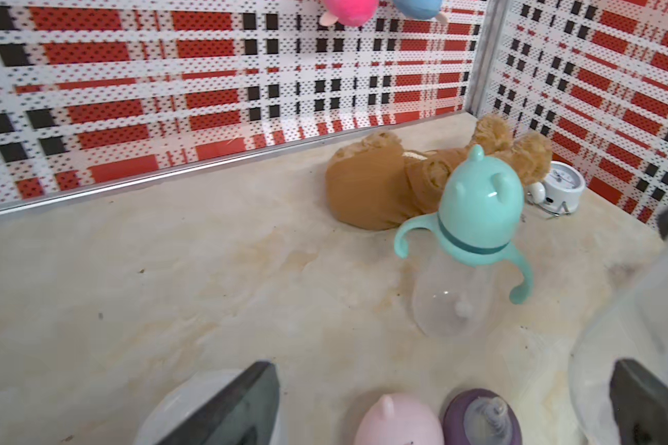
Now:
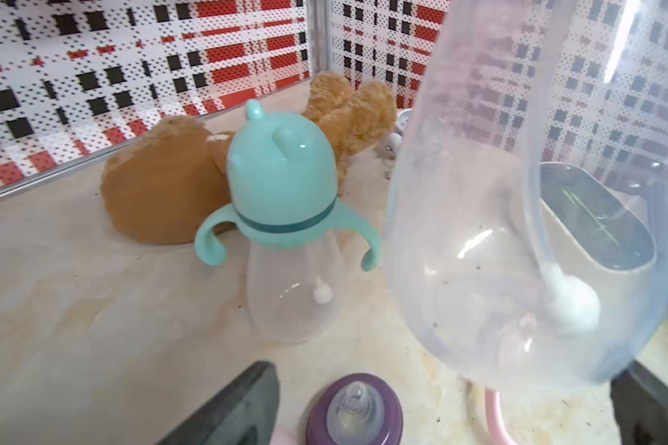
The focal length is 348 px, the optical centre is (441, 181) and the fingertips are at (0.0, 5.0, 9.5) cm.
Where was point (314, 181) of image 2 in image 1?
[507, 220]
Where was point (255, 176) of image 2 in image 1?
[468, 204]
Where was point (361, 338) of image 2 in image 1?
[490, 360]
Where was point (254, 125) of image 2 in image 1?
[476, 165]
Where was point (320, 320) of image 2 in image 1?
[460, 330]
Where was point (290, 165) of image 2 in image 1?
[497, 203]
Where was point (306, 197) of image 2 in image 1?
[496, 230]
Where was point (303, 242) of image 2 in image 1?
[478, 264]
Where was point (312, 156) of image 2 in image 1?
[514, 201]
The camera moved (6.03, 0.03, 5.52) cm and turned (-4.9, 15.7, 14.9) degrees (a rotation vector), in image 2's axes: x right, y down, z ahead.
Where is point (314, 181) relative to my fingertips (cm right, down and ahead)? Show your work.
Match in image 1: (507, 220)
Lens distortion: small
With the camera's turn undone = (507, 220) rotated by (4.9, -15.7, -14.9) degrees = (416, 184)
Shift in x = 416 - 314 = 102 px
Pixels from centre = 416 - 441 = -25 px
Depth = (focal length × move right - pixels from centre × move ahead) / shift = (348 × 6.03 - (-25) × 5.52) / 102 = (2098.44 - (-138)) / 102 = 2236.44 / 102 = 21.9 cm
Right of the camera = (x - centre x) × depth / focal length = (314 - 441) × 21.9 / 348 = -8.0 cm
Down from the camera = (y - centre y) × depth / focal length = (181 - 181) × 21.9 / 348 = 0.0 cm
From the fingertips = (right, down, depth) - fingertips = (-8.0, 0.0, 21.9) - (0.0, 5.0, 9.5) = (-8.0, -5.0, 12.4) cm
Between the fingers? no
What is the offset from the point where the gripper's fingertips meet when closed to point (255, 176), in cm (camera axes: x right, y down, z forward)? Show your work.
Match in image 1: (468, 204)
Lens distortion: small
With the camera's turn undone = (468, 204) rotated by (4.9, -15.7, -14.9) degrees = (374, 179)
Shift in x = 374 - 255 = 119 px
Pixels from centre = 374 - 441 = -67 px
Depth = (focal length × move right - pixels from centre × move ahead) / shift = (348 × 6.03 - (-67) × 5.52) / 119 = (2098.44 - (-369.84)) / 119 = 2468.28 / 119 = 20.7 cm
Right of the camera = (x - centre x) × depth / focal length = (255 - 441) × 20.7 / 348 = -11.1 cm
Down from the camera = (y - centre y) × depth / focal length = (176 - 181) × 20.7 / 348 = -0.3 cm
From the fingertips = (right, down, depth) - fingertips = (-11.1, -0.3, 20.7) - (0.0, 5.0, 9.5) = (-11.1, -5.3, 11.2) cm
Between the fingers? no
